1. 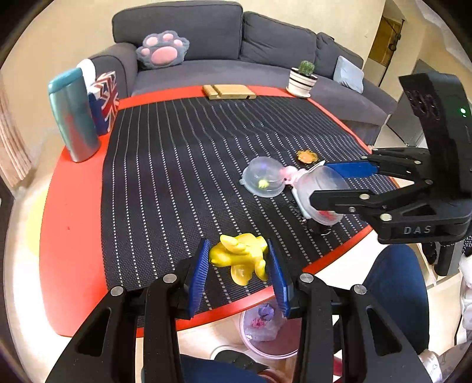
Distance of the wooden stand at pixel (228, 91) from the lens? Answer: 40.4 cm
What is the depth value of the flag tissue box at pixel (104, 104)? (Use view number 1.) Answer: 23.9 cm
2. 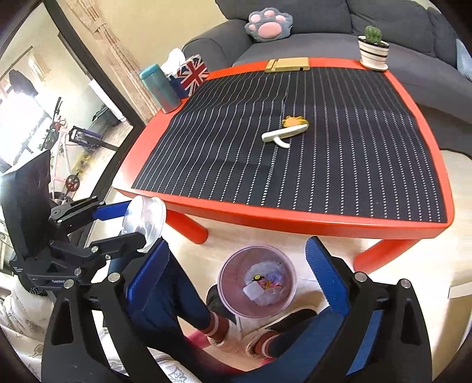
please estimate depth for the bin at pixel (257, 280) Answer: 57.9 cm
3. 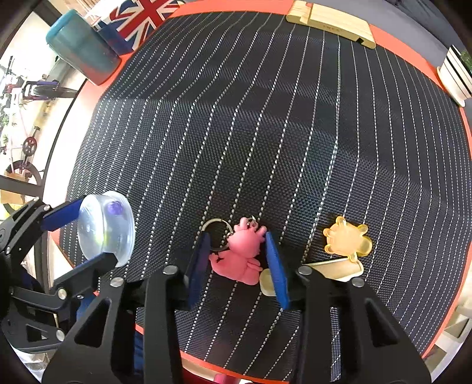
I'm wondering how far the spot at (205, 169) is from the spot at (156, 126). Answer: 7.1 cm
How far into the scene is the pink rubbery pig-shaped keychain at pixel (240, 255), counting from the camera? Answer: 11.8 cm
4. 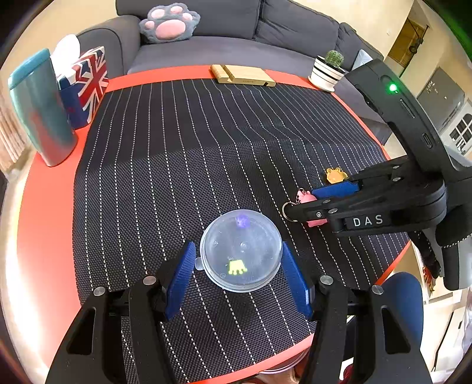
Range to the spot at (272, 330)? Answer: 12.6 cm
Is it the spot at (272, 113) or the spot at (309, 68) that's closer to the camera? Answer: the spot at (272, 113)
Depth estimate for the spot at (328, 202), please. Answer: 13.0 cm
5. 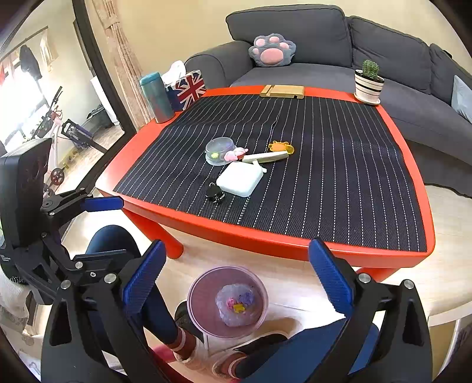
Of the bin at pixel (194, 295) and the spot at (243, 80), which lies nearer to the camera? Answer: the bin at pixel (194, 295)
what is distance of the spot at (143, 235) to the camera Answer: 85.2 cm
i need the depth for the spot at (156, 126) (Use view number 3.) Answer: 15.5 cm
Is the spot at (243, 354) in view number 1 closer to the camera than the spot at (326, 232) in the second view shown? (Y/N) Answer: N
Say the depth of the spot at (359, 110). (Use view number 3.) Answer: 12.7 cm
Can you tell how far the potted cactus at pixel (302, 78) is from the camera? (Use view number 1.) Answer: 45.3 cm
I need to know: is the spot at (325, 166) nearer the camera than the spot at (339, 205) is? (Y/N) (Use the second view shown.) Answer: N
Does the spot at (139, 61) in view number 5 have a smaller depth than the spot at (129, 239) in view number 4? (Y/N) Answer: N
